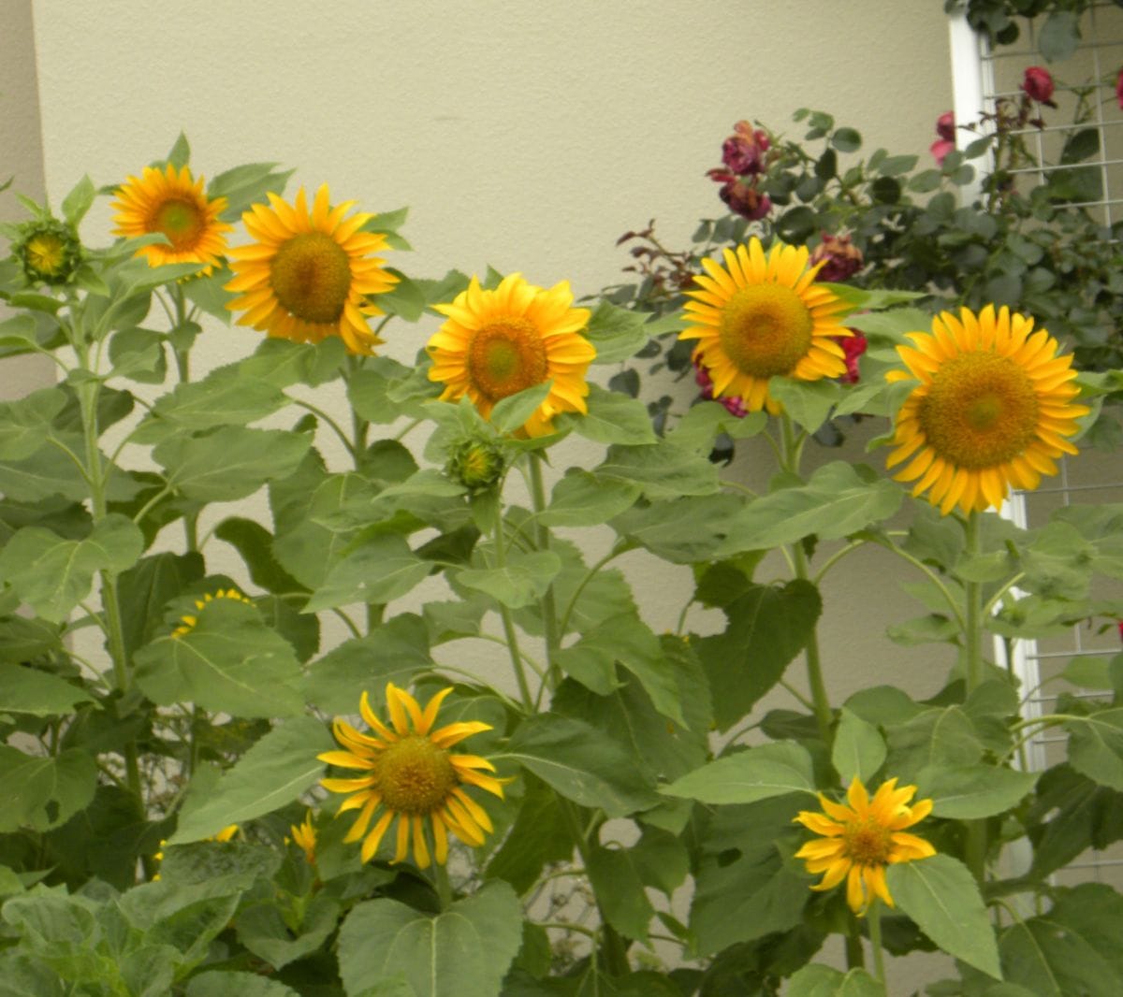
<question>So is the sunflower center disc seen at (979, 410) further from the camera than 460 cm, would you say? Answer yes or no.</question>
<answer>No</answer>
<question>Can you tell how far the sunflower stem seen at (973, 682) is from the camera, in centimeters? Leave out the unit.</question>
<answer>211.9</answer>
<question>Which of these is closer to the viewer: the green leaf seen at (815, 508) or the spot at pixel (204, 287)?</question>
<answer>green leaf seen at (815, 508)</answer>
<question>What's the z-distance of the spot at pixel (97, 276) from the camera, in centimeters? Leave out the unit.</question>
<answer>227.5</answer>
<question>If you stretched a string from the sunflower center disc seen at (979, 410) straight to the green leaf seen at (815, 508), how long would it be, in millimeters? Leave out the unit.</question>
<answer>144</answer>
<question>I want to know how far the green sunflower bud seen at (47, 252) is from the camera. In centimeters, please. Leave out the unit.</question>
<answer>225.4</answer>
